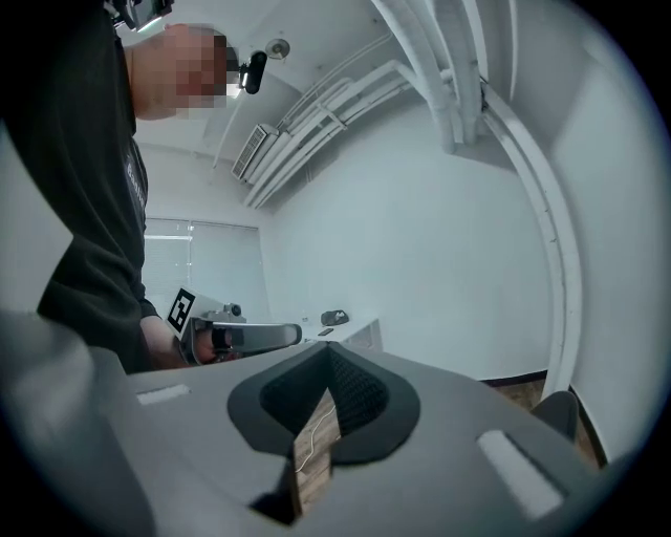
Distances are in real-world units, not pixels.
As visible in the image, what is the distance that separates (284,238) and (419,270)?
2.19 meters

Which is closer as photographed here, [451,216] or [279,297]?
[451,216]

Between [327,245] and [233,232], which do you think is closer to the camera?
[327,245]

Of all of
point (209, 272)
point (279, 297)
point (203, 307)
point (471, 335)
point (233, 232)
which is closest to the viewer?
point (203, 307)

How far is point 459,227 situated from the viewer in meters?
1.07

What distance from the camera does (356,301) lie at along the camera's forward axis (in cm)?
177.7

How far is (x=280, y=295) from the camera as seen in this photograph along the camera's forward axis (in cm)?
281.1

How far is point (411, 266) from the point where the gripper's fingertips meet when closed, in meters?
1.46

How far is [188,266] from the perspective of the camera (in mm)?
1860

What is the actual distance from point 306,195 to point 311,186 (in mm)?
167

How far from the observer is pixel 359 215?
1.72m

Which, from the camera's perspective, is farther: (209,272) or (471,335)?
(209,272)

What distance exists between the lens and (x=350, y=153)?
1757 mm

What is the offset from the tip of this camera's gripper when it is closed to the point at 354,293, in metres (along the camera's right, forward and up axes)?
(0.267, 1.682, -0.259)

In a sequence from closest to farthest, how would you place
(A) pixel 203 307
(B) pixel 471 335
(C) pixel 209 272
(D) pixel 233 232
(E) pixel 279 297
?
(A) pixel 203 307
(B) pixel 471 335
(C) pixel 209 272
(D) pixel 233 232
(E) pixel 279 297

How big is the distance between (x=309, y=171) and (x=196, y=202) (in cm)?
193.0

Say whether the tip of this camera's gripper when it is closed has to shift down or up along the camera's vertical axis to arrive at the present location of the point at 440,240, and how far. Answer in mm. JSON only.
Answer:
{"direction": "up", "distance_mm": 269}

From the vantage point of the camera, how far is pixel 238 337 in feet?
0.52

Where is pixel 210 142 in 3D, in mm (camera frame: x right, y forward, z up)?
(-1989, 1790, 2024)

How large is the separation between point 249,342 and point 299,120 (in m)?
2.33

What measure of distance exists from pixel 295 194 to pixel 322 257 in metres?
1.25

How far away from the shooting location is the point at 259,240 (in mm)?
2787

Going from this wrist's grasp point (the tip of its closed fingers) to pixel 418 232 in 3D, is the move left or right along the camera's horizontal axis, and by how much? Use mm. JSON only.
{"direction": "right", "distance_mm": 789}

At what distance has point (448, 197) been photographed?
1.11 metres

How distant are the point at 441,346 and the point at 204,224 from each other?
11.343 ft

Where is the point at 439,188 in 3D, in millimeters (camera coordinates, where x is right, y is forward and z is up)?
(945, 1151, 684)

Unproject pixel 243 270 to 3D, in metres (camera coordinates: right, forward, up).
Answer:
(-1.512, 2.504, -0.069)
